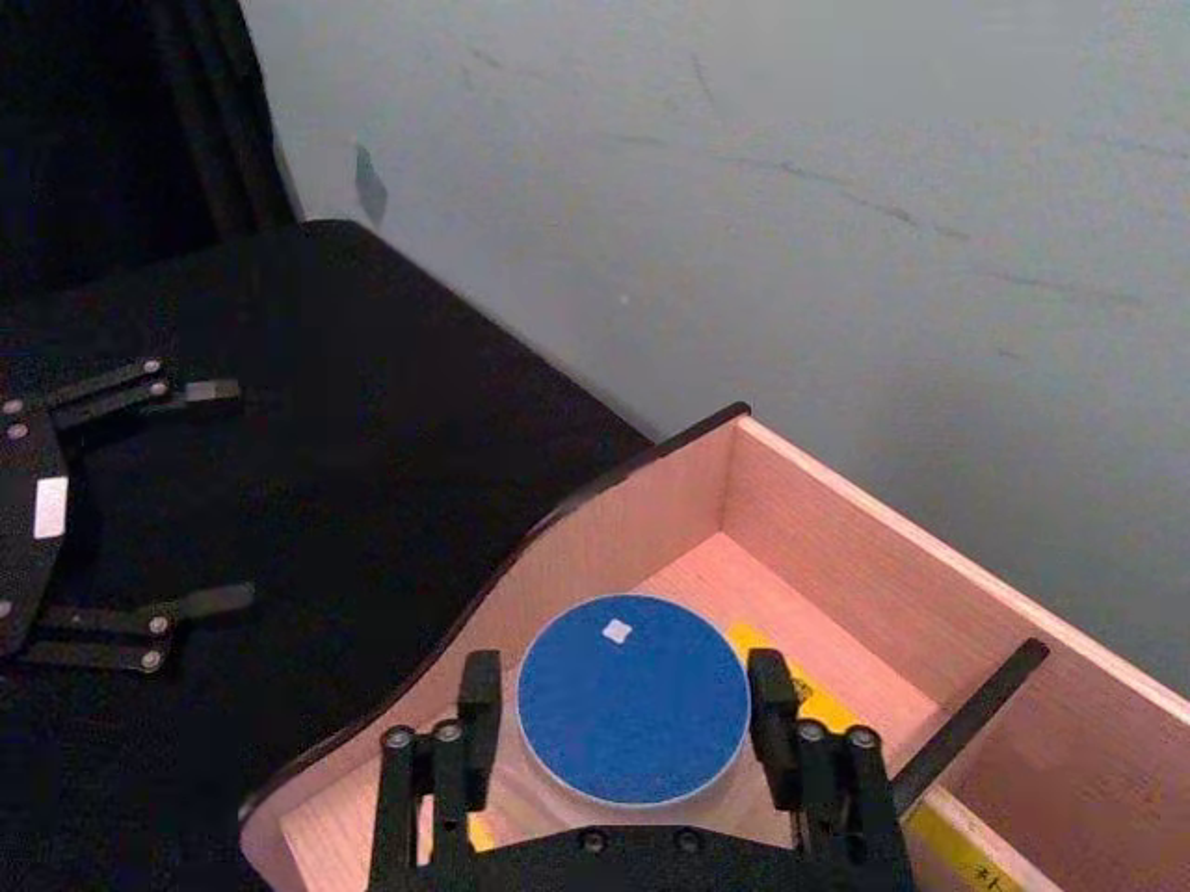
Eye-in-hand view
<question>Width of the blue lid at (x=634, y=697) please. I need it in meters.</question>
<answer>0.045 metres.</answer>
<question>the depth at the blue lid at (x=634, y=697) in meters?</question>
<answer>0.143 metres.</answer>
